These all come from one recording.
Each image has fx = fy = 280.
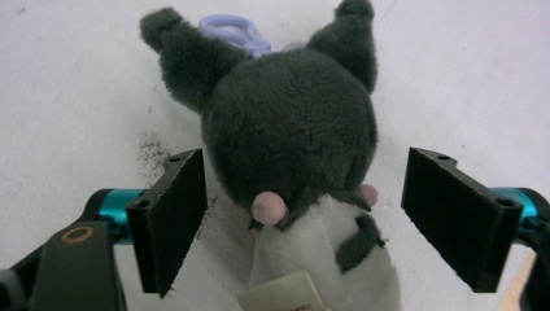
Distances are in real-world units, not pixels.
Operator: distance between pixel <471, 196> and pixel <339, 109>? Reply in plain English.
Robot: roughly 4.2 centimeters
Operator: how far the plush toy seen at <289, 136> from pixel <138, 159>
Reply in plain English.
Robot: Looks like 8.5 centimeters.
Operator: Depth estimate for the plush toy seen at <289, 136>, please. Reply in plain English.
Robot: 8.3 centimeters from the camera.
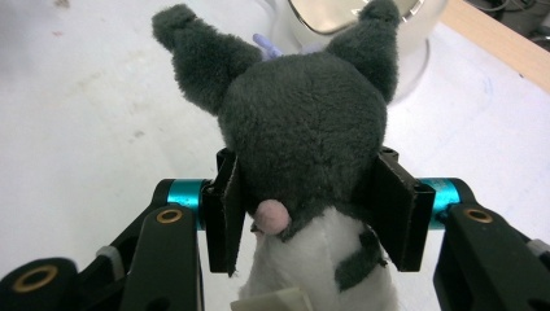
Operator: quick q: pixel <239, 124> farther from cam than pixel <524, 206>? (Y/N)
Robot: N
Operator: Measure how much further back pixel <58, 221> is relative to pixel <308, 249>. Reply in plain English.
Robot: About 15.7 centimeters.
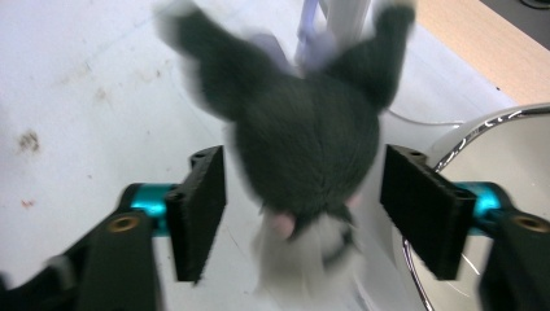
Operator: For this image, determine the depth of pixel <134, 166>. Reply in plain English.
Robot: Roughly 22.9 centimeters from the viewpoint.
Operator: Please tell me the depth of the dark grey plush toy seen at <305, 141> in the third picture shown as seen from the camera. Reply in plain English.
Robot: 9.3 centimeters from the camera.
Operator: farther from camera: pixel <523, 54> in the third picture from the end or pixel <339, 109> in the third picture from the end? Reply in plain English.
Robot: Probably pixel <523, 54> in the third picture from the end.
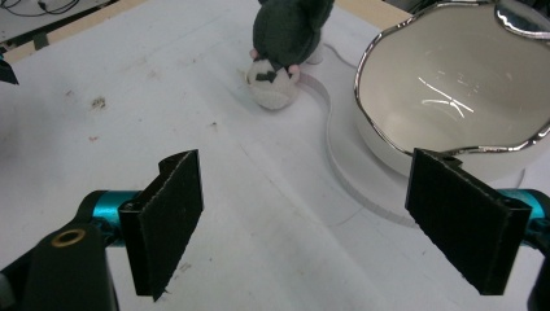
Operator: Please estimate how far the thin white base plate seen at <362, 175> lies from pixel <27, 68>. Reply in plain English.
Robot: Roughly 47.2 centimeters.
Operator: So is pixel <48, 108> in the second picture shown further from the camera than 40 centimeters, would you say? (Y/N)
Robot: N
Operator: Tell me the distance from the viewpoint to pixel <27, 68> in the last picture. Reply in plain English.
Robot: Close to 39.5 centimeters.
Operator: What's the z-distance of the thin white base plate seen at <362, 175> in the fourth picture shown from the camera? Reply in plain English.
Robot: Roughly 23.9 centimeters from the viewpoint.
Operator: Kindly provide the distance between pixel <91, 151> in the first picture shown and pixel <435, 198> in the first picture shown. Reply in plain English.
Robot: That's roughly 14.5 centimeters.
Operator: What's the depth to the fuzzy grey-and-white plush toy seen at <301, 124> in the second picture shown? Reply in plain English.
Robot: 7.8 centimeters, roughly.
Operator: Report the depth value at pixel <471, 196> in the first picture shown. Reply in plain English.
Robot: It's 7.0 centimeters away.
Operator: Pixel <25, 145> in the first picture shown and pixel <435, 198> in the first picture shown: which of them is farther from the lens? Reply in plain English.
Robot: Pixel <25, 145> in the first picture shown is farther.
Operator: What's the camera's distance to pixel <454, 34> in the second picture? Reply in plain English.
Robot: Roughly 31.4 centimeters from the viewpoint.
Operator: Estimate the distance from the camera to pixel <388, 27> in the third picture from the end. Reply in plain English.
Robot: 8.8 centimeters from the camera.
